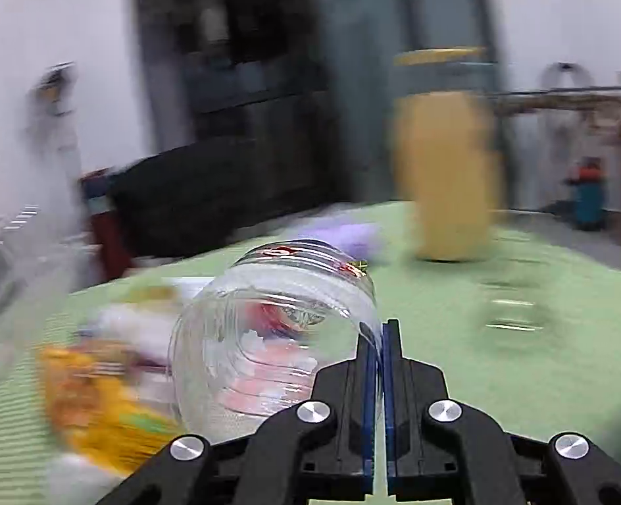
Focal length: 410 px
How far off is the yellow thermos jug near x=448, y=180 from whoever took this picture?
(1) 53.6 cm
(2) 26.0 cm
1
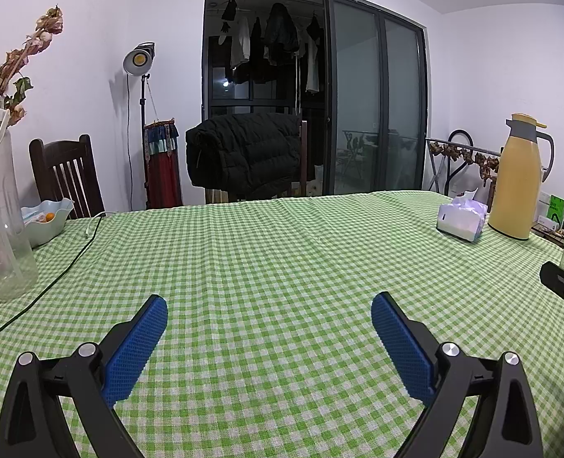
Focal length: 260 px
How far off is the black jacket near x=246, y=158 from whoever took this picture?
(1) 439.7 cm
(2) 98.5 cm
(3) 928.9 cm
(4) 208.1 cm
2
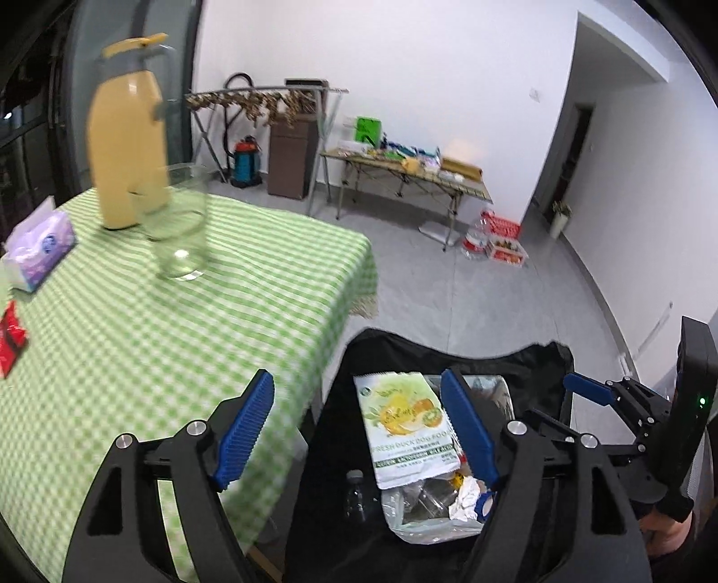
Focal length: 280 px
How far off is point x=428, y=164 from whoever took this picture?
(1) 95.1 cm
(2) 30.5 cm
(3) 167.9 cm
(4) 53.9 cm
3
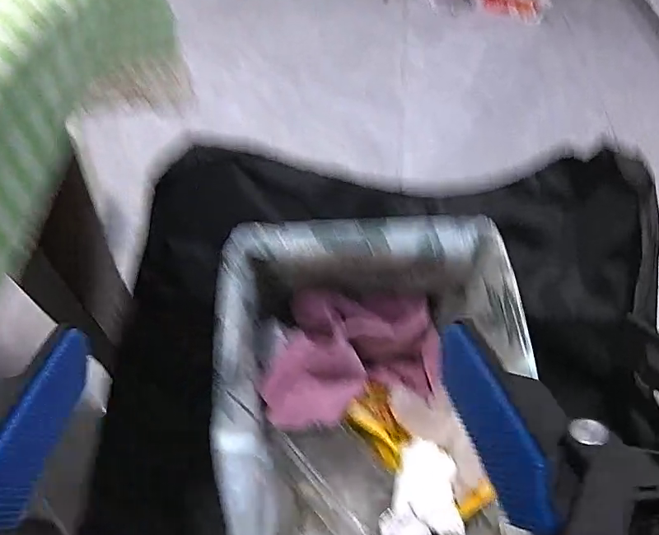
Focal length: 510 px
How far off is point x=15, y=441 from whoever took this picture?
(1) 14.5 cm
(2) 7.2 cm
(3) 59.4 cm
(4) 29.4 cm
2
